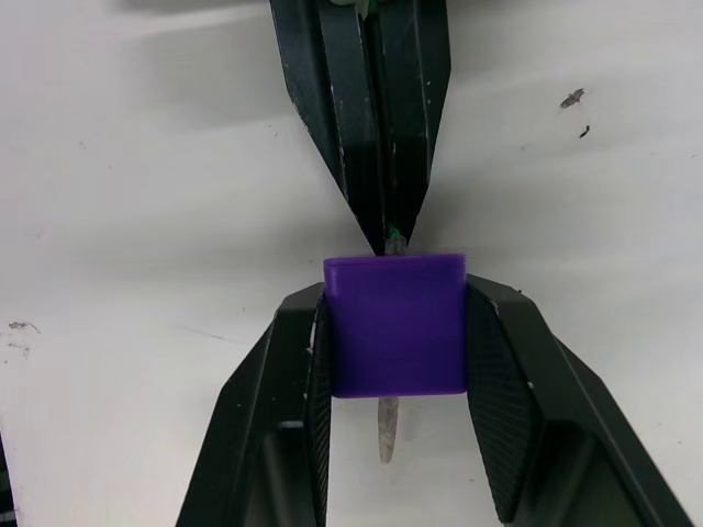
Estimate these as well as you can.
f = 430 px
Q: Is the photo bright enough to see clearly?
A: Yes, it's well lit.
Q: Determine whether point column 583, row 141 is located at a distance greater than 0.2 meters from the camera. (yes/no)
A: No.
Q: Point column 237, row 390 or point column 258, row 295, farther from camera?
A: Point column 258, row 295.
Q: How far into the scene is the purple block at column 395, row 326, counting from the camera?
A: Roughly 0.084 meters.
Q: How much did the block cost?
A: Can't tell from the photo.
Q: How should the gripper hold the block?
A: Grip it evenly on opposite sides so it doesn't twist or slip.
